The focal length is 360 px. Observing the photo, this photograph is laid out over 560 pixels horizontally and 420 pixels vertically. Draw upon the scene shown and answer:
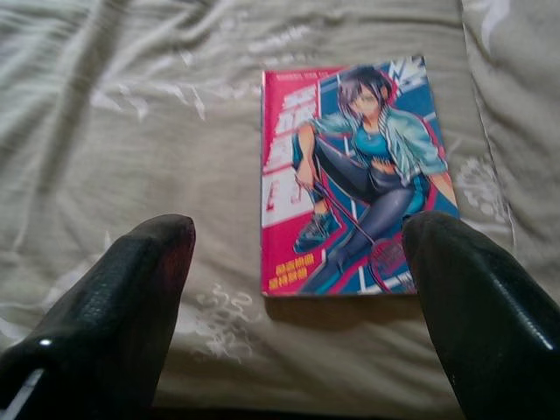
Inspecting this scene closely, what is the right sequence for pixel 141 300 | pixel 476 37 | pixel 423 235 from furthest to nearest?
pixel 476 37 > pixel 423 235 > pixel 141 300

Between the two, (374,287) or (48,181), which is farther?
(48,181)

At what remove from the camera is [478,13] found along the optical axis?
0.294 meters

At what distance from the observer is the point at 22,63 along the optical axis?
36.9 cm

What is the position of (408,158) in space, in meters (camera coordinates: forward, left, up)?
(0.283, -0.107, 0.039)

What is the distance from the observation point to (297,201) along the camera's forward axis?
0.281 metres

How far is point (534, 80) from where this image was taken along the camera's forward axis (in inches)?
9.60

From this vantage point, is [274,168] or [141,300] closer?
[141,300]

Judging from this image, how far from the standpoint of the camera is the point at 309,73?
330mm

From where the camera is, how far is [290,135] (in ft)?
0.998

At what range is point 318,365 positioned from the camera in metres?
0.256

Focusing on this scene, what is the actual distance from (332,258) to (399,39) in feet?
0.773

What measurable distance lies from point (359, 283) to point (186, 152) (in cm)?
18.9

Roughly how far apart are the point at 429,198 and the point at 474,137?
7.9 centimetres

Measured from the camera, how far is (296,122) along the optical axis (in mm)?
309

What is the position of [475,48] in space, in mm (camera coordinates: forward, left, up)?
(295, -170, 136)

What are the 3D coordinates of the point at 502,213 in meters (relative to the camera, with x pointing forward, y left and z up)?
(0.265, -0.174, -0.005)

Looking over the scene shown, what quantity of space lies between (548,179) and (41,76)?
0.459 metres

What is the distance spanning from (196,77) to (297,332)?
260 mm

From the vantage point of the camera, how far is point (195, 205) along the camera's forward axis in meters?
0.297

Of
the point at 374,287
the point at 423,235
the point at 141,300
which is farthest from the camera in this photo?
the point at 374,287

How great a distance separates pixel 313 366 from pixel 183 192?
6.93 inches

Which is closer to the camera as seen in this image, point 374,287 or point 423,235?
point 423,235
